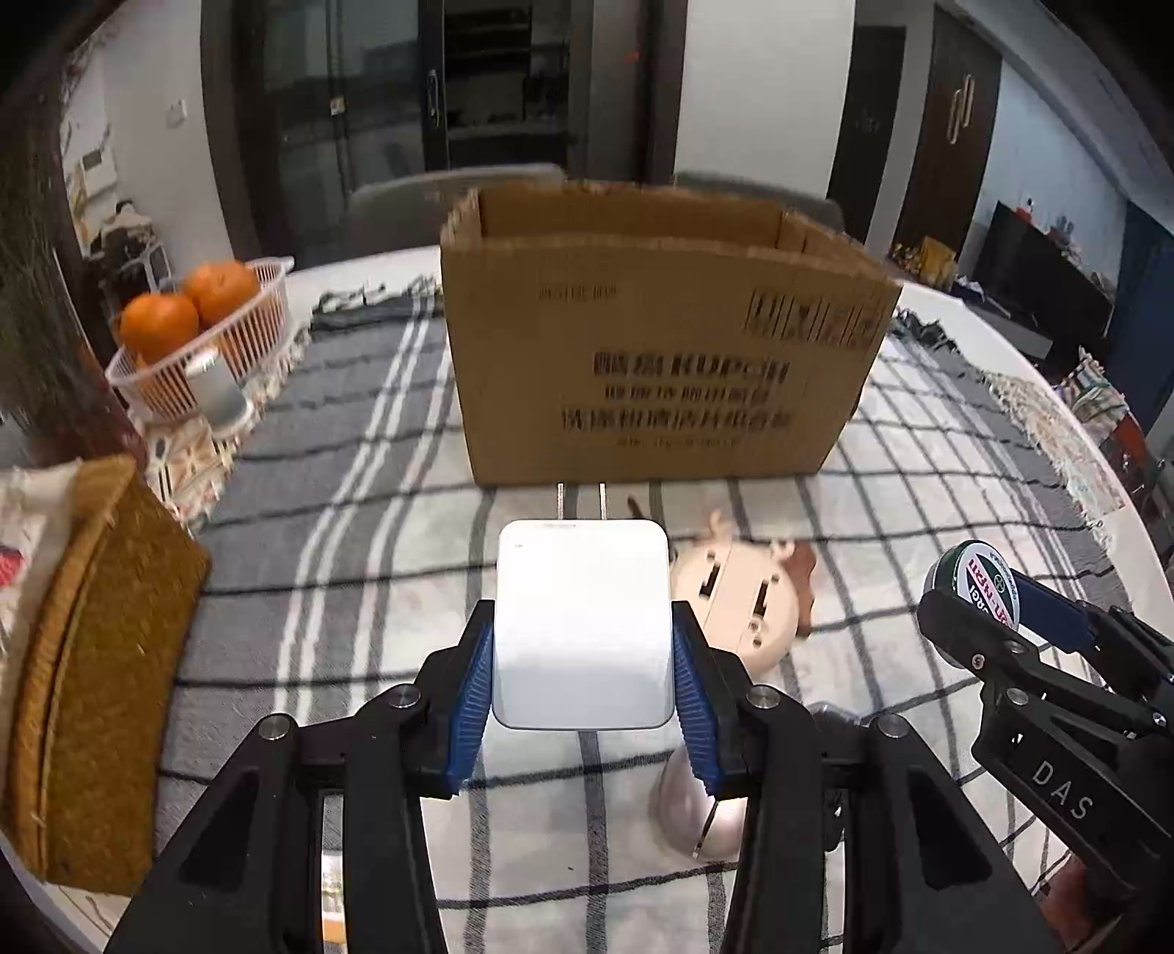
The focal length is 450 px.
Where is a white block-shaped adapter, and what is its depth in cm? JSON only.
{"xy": [585, 601], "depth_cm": 10.6}
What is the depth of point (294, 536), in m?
0.24
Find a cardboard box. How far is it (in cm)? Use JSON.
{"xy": [629, 332], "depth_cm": 18.7}
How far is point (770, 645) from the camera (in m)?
0.18
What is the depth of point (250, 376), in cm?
35.7
